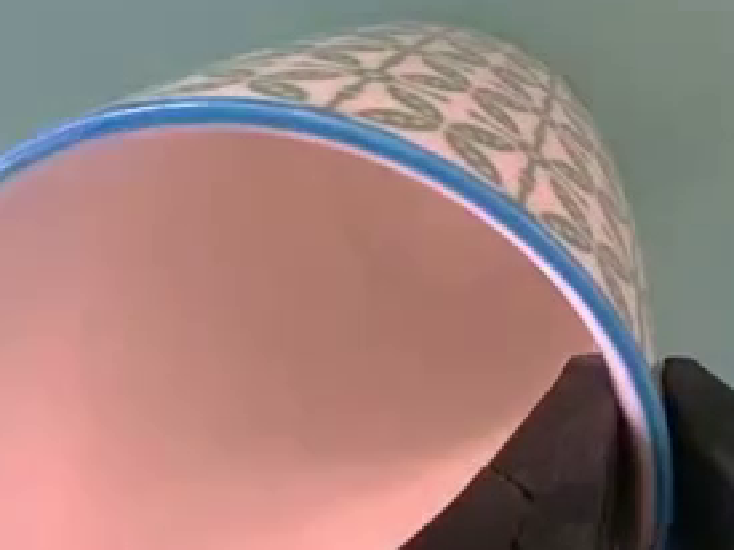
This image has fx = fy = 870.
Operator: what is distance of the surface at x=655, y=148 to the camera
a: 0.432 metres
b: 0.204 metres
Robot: b
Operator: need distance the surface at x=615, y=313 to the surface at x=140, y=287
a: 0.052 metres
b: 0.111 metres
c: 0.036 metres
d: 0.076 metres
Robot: d
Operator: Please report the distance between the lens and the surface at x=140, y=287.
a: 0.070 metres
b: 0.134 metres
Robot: b
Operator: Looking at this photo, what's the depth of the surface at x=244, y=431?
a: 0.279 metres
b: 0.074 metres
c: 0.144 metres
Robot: c
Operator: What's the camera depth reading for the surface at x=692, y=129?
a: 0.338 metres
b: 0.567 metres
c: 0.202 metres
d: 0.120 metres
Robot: c
